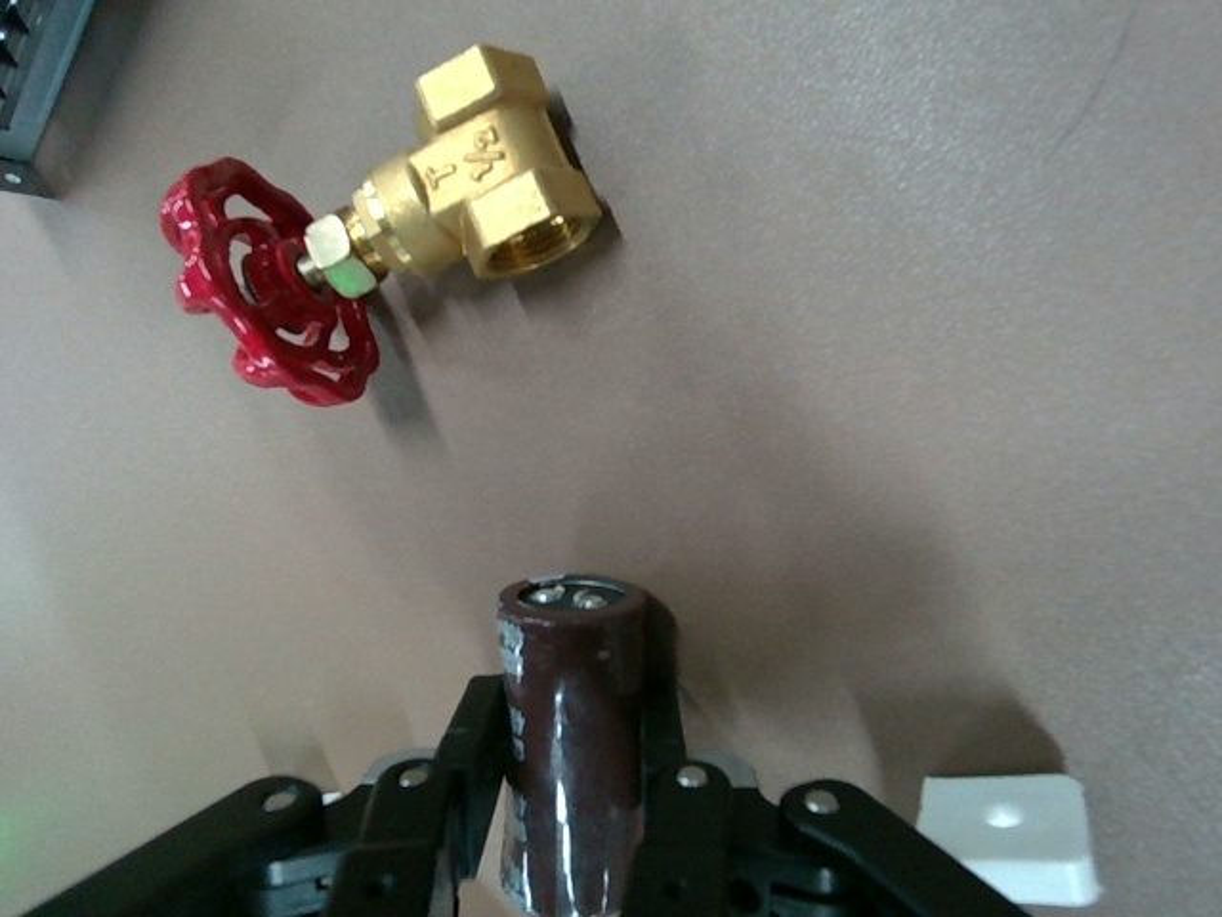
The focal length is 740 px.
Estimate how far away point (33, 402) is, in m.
0.236
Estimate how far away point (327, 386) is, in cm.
14.6
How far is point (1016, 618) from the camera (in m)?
0.127
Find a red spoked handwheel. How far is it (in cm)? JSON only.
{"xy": [291, 325], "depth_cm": 14.3}
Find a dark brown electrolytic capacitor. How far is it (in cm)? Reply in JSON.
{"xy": [569, 629], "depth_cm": 13.3}
